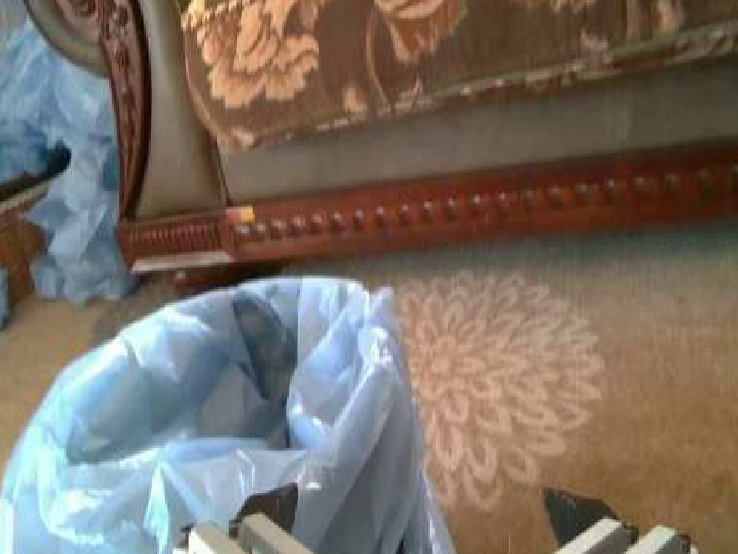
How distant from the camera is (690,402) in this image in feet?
1.944

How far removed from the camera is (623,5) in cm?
60.7

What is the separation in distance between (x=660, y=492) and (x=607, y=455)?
0.064m

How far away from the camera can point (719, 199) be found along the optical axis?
711 millimetres

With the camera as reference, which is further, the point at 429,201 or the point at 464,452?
the point at 429,201

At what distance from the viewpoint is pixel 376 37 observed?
2.330 ft

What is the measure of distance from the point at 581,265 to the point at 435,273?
0.834 ft

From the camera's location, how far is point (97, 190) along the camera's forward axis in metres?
1.219

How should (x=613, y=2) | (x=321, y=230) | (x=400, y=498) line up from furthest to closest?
1. (x=321, y=230)
2. (x=613, y=2)
3. (x=400, y=498)

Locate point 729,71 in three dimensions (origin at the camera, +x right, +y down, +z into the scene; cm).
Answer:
(46.6, -19.9, 66.9)

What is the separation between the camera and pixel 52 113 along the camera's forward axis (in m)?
1.309

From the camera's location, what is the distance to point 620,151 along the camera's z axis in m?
0.745

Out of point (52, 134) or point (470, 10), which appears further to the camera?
point (52, 134)

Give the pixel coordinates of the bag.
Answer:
(217, 434)

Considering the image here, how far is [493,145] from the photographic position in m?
0.795

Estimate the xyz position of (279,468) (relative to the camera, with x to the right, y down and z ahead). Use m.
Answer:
(-0.043, 0.069, 0.249)

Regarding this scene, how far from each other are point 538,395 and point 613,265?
0.925ft

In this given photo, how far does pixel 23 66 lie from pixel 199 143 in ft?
2.393
